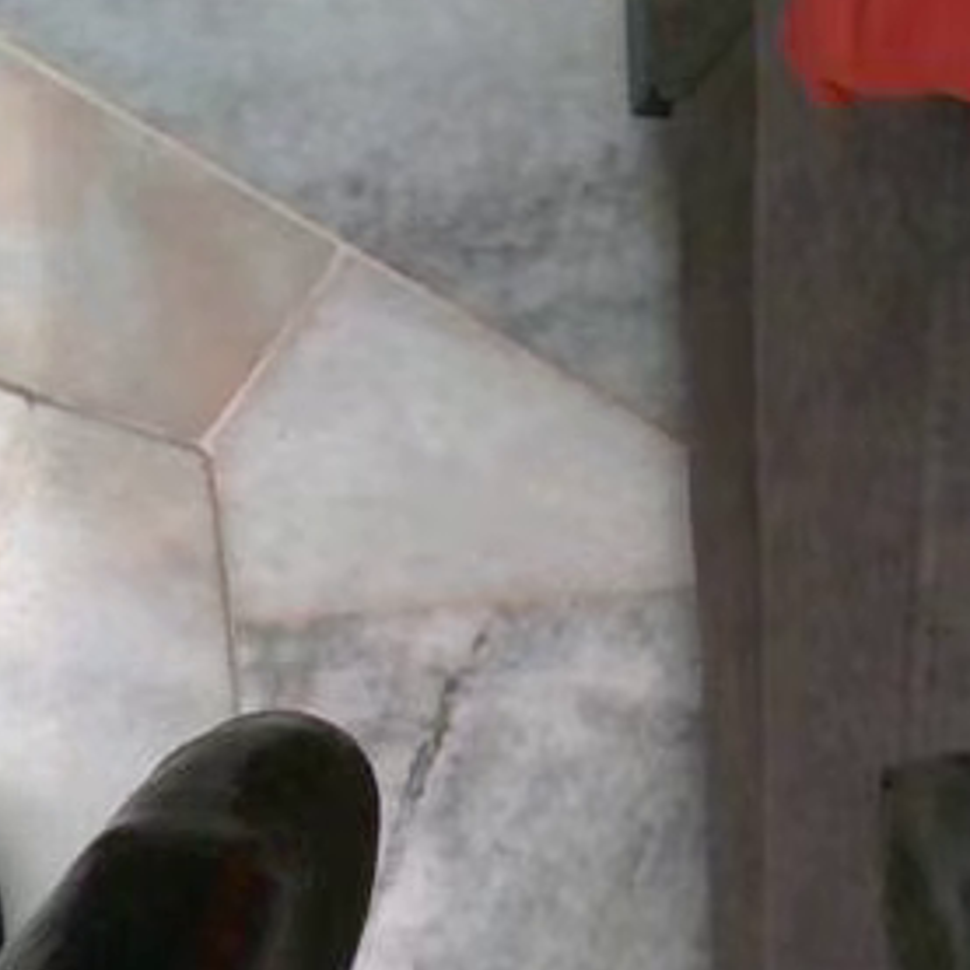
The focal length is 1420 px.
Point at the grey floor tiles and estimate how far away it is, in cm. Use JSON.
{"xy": [453, 470], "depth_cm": 67.5}
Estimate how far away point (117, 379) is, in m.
0.639
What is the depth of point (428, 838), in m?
0.680
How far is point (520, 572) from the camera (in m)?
0.685
